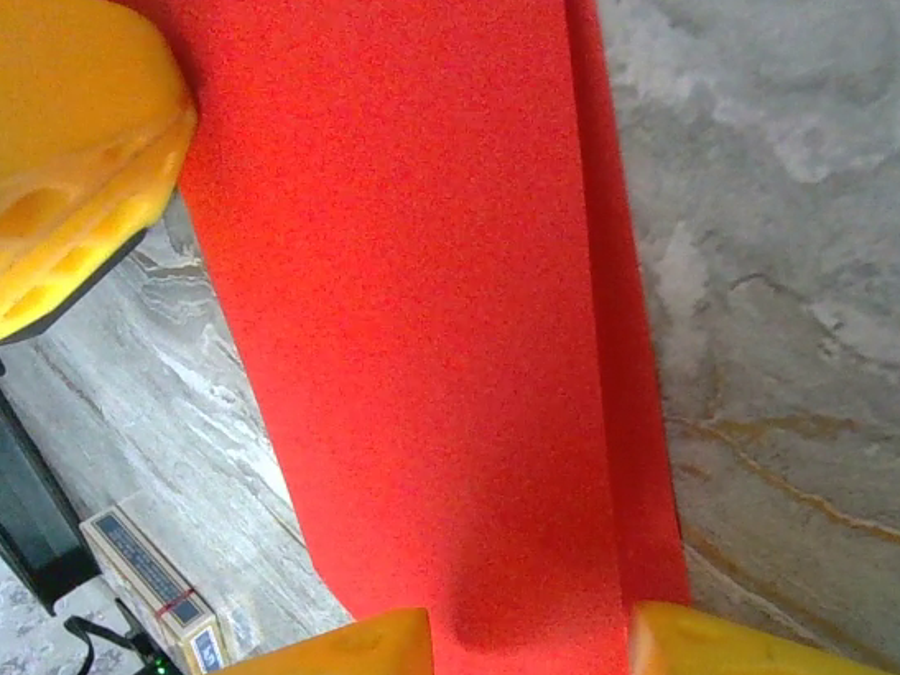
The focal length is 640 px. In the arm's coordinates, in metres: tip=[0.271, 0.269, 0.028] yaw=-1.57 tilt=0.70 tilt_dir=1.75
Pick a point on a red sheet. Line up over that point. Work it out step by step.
Red sheet: at (403, 188)
Going straight down, the gripper lands at: (573, 591)
Error right in the image ≈ -0.028 m
Error up in the image ≈ 0.058 m
Image right, in the arm's axes = (cos(yaw), sin(yaw)) = (cos(-1.57), sin(-1.57)) = (0.001, -1.000)
Image up, in the arm's axes = (-sin(yaw), cos(yaw)) = (1.000, 0.001)
Move = error right · image right + error up · image up = -0.028 · (0.001, -1.000) + 0.058 · (1.000, 0.001) = (0.058, 0.028) m
New position = tip + move = (0.271, 0.269) + (0.058, 0.028) = (0.329, 0.297) m
Length of the move = √(0.058² + 0.028²) = 0.064 m
Already lined up (within 0.02 m)? 0.064 ≥ 0.02, so no
